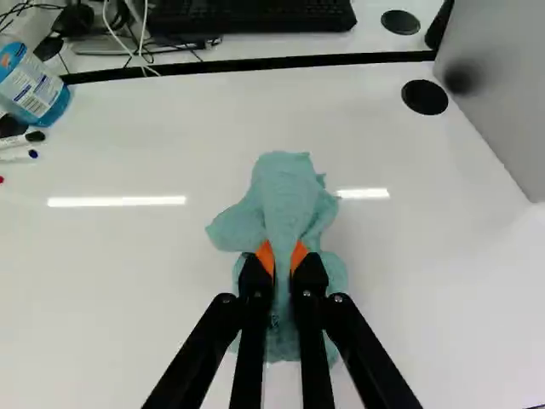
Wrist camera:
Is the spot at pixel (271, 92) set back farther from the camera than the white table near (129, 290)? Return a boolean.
true

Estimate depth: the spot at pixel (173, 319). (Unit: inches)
10.4 in

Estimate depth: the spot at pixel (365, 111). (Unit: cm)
37.8 cm

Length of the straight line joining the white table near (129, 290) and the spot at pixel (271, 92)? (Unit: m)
0.407 m

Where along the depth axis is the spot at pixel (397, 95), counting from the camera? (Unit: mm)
389 mm

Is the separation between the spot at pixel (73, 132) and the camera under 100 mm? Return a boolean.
false

